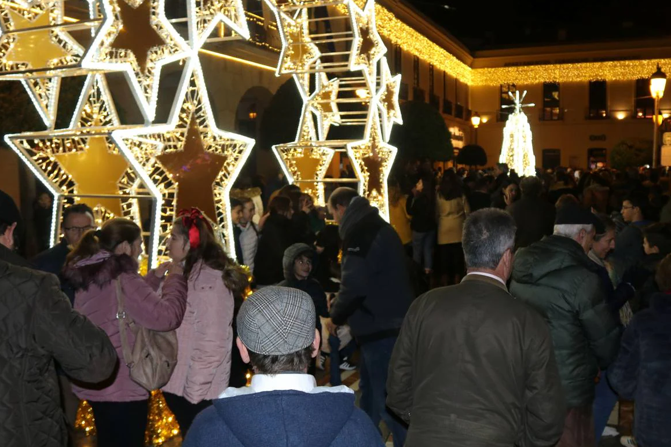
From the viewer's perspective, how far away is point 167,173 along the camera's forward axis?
17.7ft

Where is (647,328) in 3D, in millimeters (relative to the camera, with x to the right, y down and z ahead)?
(1620, 545, 3776)

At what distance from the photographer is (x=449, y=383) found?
2.89 meters

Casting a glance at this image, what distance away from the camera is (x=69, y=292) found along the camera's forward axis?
4.18 metres

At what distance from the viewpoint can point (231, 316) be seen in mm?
4294

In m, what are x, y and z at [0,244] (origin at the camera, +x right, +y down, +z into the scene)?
(-1.36, 0.08, 2.98)

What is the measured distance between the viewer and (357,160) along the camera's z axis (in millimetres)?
8878

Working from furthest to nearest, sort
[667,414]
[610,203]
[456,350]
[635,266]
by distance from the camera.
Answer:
[610,203] → [635,266] → [667,414] → [456,350]

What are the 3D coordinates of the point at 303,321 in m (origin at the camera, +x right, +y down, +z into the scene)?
(-0.09, 0.27, 2.00)

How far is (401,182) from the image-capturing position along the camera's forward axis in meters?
12.2

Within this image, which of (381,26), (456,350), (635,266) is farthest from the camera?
(381,26)

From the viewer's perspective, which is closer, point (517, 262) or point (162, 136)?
point (517, 262)

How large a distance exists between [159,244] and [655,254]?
4008 millimetres

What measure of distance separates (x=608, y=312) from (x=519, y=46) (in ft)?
154

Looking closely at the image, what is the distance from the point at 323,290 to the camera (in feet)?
22.5

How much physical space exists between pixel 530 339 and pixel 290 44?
246 inches

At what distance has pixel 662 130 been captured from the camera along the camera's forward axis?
39.6 metres

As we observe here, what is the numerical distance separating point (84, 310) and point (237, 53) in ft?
53.0

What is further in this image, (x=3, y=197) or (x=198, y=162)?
(x=198, y=162)

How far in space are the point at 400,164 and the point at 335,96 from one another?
40.3 feet

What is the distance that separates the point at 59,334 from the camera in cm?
283

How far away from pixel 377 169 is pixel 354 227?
4395mm

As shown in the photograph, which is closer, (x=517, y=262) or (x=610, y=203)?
(x=517, y=262)
